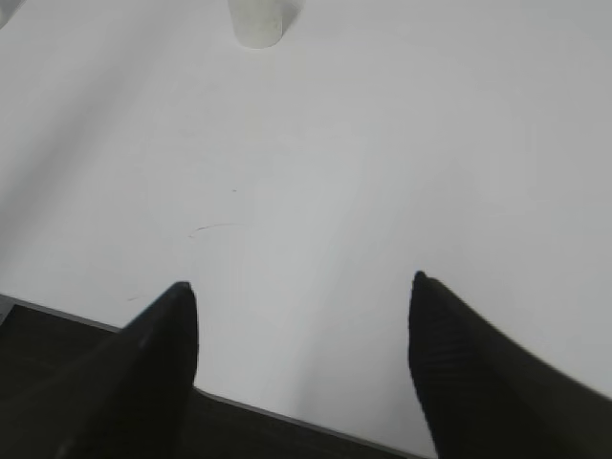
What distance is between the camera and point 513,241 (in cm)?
38.6

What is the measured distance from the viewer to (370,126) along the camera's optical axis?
1.500 feet

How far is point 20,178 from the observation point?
418mm

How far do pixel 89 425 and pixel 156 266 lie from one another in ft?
1.049

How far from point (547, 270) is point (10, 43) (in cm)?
58.5

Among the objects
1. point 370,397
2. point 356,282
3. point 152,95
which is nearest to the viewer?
point 370,397

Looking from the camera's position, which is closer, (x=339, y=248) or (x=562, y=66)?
(x=339, y=248)

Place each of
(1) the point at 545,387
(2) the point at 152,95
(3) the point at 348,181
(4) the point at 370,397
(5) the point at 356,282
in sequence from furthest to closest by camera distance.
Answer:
(2) the point at 152,95
(3) the point at 348,181
(5) the point at 356,282
(4) the point at 370,397
(1) the point at 545,387

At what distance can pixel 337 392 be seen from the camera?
1.045 ft

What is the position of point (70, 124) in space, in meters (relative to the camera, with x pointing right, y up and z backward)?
(-0.229, 0.084, -0.454)

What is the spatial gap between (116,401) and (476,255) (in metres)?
0.347

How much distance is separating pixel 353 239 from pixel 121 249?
0.187 metres

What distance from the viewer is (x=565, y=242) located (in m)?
0.385

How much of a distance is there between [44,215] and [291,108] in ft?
0.793

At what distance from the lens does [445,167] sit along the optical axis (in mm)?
428

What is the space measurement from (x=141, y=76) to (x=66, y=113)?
83 millimetres

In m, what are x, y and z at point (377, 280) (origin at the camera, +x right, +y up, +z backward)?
(0.054, -0.053, -0.365)

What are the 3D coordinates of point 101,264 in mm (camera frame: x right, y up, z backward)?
(-162, -41, -371)

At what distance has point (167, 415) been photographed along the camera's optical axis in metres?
0.093

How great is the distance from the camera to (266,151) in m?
0.438

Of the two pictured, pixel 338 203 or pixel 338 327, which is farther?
pixel 338 203

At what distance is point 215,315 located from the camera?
34.8 cm

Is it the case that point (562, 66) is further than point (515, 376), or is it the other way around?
point (562, 66)
